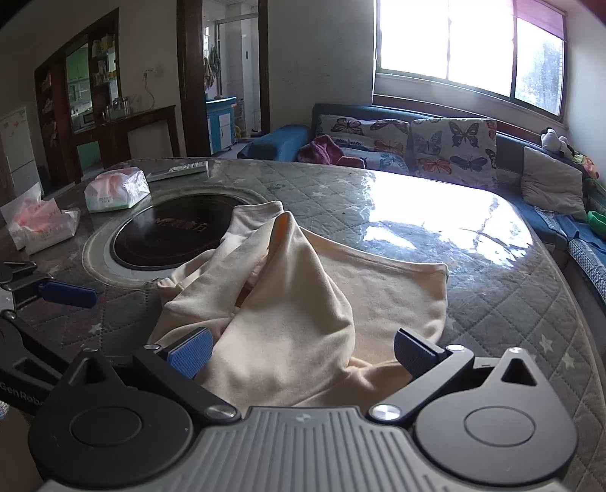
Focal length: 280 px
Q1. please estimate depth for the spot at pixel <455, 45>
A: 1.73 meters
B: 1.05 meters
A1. A

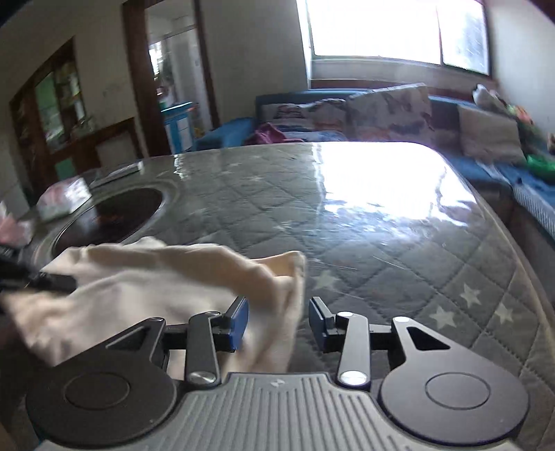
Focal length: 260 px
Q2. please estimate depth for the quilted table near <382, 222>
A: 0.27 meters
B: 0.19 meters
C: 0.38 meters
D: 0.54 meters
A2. A

